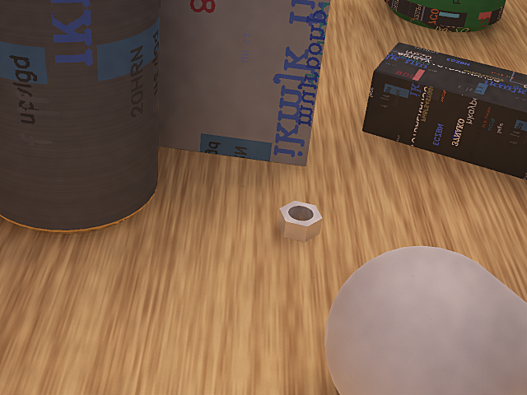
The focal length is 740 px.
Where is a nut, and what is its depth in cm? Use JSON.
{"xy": [300, 220], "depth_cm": 30.5}
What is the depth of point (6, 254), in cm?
28.4
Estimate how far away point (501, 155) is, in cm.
36.3
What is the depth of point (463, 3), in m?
0.503
